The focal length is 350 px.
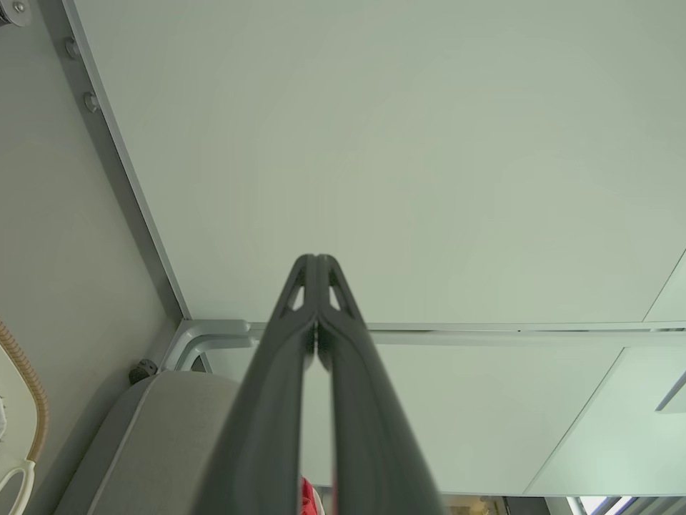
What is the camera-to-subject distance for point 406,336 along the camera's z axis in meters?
0.903

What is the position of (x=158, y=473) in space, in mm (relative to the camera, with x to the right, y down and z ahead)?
(-292, 345, 529)

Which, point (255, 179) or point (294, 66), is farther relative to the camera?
point (255, 179)

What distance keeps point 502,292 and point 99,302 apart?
86.1 cm

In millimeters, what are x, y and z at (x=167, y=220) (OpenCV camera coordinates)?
(-375, -79, 715)

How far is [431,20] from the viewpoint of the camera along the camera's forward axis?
1.652 ft

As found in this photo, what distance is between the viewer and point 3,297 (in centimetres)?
45.0

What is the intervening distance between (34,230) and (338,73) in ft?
1.805

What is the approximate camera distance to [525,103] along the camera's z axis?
568 millimetres

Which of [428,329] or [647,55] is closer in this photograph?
[647,55]

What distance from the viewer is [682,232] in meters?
0.711

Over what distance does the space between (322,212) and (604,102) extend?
0.491 meters

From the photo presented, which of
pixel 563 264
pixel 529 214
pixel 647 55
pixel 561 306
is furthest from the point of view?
pixel 561 306

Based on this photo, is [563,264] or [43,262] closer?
[43,262]

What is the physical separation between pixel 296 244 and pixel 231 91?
1.079ft

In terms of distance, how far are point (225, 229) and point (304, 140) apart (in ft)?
0.861

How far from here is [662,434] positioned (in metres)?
1.130

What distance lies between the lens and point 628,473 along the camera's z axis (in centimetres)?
130.5

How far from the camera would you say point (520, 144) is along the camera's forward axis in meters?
0.608

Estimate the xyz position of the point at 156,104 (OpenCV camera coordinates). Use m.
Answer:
(-0.323, -0.269, 0.569)

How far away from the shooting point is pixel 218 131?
0.602 meters

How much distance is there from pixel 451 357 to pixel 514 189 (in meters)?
0.472

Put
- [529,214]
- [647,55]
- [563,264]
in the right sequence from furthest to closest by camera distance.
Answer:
[563,264]
[529,214]
[647,55]
